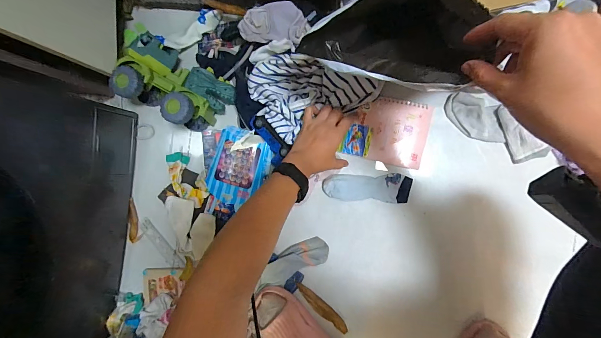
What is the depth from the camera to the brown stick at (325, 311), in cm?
60.1
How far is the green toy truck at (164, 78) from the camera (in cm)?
58.3
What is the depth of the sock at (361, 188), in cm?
58.6
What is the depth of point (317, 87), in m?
0.54
